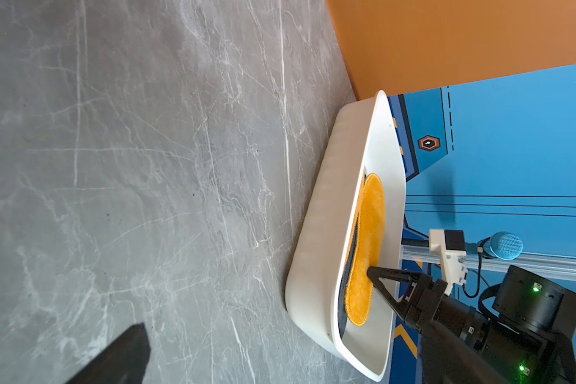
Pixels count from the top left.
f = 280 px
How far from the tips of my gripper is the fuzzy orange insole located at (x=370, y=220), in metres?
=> About 0.392 metres
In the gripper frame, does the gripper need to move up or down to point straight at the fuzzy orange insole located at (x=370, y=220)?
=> Down
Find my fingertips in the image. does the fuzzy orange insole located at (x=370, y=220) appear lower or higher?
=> Higher
